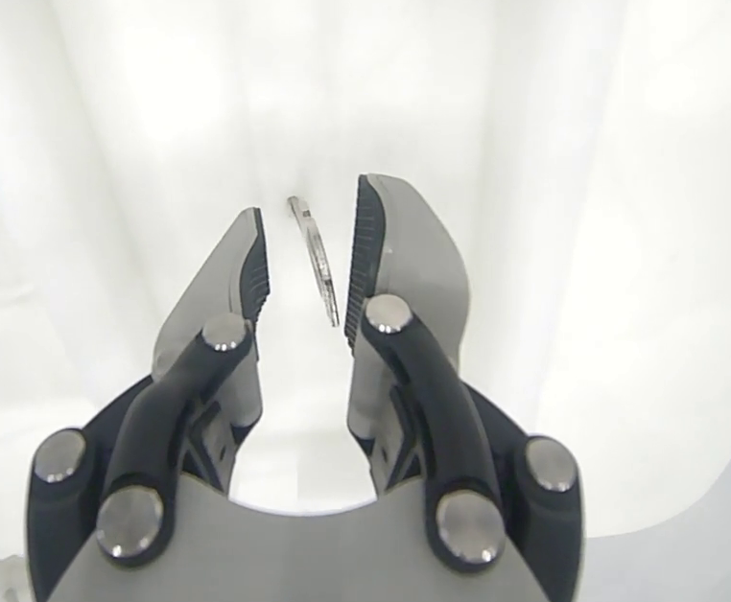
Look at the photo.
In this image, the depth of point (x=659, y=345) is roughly 0.25 m.
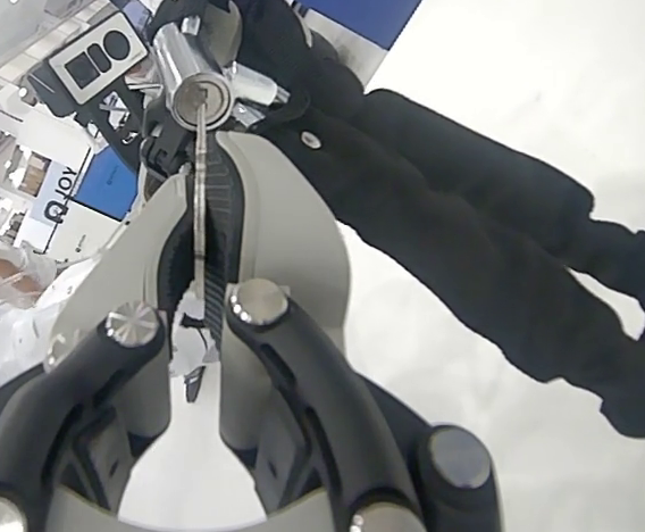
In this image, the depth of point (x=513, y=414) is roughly 0.34 m.
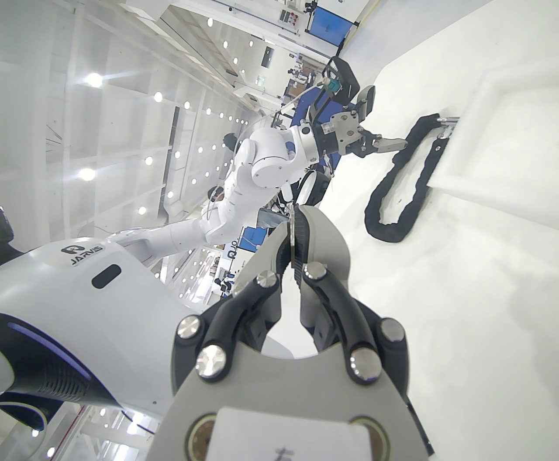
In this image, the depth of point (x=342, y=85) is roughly 0.29 m.
